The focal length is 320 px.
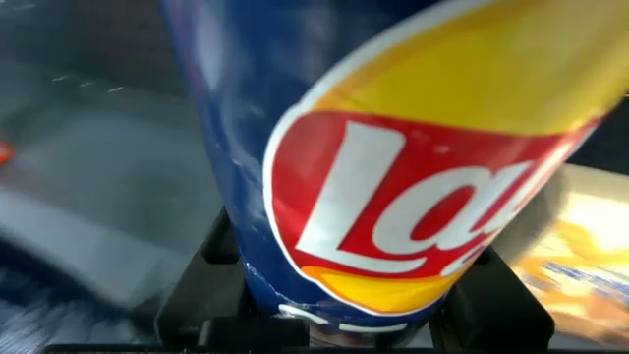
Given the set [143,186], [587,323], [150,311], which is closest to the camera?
[587,323]

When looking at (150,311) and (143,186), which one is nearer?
(150,311)

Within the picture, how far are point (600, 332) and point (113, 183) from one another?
51.8 cm

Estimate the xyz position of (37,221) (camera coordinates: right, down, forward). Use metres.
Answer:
(-0.334, 0.055, 0.387)

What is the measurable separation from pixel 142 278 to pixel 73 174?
220mm

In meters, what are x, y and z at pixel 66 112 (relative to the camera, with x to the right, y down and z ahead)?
(-0.372, -0.096, 0.481)

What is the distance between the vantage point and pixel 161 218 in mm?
374

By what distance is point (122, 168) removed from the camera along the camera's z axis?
0.437 m

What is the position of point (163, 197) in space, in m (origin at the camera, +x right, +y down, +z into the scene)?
(-0.184, 0.026, 0.396)

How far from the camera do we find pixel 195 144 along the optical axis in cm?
45.2

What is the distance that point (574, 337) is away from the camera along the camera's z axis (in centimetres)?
25.2

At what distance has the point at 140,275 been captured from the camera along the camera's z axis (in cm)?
32.7

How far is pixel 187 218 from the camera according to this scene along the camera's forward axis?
14.59 inches

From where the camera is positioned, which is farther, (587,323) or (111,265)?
(111,265)

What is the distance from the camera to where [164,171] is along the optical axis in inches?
16.80

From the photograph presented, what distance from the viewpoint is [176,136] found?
1.511ft

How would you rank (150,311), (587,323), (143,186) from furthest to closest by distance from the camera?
(143,186)
(150,311)
(587,323)

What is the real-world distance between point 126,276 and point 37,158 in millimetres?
274

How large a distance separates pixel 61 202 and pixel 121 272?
15.8 centimetres

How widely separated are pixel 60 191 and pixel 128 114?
0.139 metres

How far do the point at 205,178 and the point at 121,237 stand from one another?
0.377 ft

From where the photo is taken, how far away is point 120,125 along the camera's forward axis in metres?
0.473

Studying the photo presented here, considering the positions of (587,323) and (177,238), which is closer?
(587,323)
